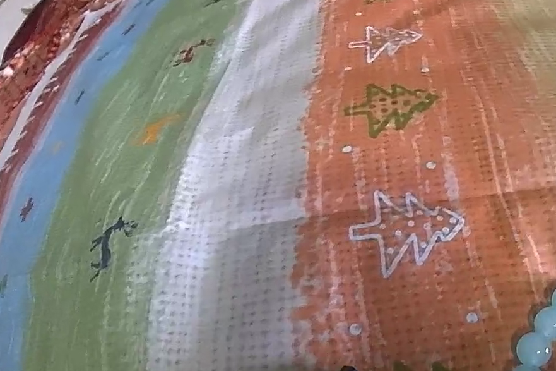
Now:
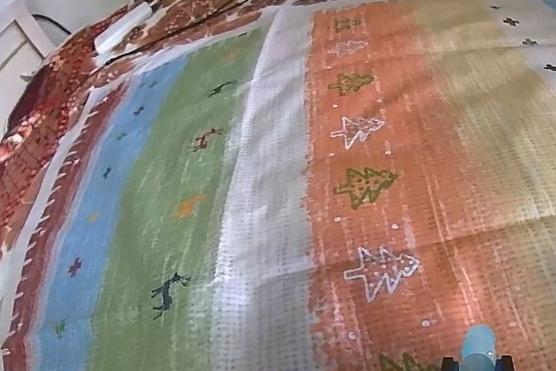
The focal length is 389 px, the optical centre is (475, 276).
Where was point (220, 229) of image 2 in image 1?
[186, 159]
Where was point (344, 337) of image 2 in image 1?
[343, 332]
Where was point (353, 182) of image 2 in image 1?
[373, 102]
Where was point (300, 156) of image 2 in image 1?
[305, 69]
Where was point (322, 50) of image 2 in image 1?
out of view
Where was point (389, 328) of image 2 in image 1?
[413, 322]
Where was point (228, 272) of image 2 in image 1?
[185, 218]
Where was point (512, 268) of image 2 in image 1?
out of view
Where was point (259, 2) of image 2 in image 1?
out of view
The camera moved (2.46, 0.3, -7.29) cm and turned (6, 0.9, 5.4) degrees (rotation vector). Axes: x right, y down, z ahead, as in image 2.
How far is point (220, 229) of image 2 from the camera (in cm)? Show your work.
In image 1: (186, 159)
Lens distortion: too large to triangulate
Estimated depth ≈ 21.8 cm
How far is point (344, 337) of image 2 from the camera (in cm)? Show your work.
In image 1: (343, 332)
Lens distortion: too large to triangulate
Estimated depth ≈ 19.0 cm
